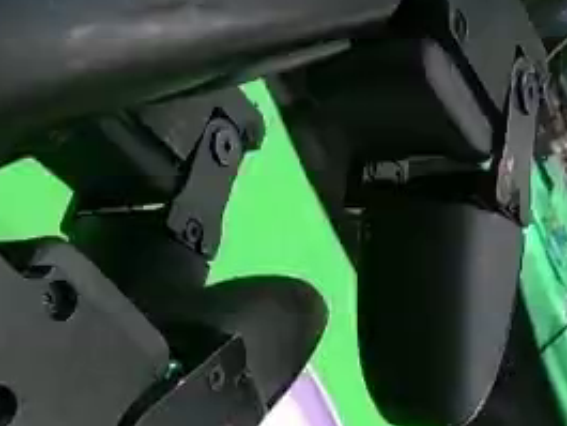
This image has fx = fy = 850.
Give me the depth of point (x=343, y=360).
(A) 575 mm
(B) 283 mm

(A)

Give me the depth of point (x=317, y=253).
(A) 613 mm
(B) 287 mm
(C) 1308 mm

(A)

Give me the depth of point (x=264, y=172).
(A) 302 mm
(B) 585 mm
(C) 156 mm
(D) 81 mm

(B)

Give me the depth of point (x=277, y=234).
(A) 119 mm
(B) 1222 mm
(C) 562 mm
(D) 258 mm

(C)

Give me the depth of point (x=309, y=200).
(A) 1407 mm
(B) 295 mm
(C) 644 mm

(C)

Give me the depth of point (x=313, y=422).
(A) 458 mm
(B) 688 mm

(A)

